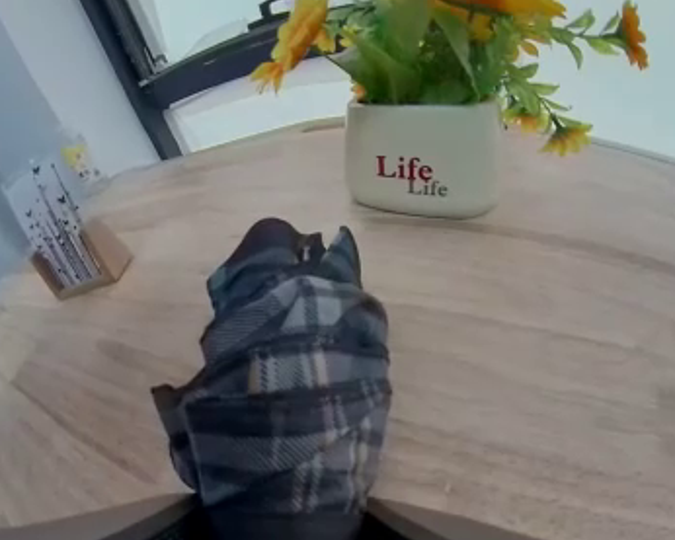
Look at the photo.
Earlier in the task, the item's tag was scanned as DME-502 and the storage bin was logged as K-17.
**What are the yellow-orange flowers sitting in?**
The flowers are in a white pot with the word "Life" printed on it.

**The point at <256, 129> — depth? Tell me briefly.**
Roughly 849 mm from the viewpoint.

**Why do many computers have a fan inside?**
The fan moves air over the hot parts to keep them from overheating.

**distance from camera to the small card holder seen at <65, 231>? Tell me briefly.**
Depth: 220 mm.

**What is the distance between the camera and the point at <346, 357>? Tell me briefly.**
It's 73 mm away.

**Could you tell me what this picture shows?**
A bundled piece of dark plaid fabric, possibly a folded umbrella, is at the gripper on a light wooden table, with a pot of yellow-orange flowers and a small decorated card in a wooden holder nearby.

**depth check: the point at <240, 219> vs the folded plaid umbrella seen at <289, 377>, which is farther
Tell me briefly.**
Looks like the point at <240, 219>.

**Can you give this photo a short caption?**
Plaid bundle and potted flowers on a wooden table

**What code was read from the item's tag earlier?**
DME-502

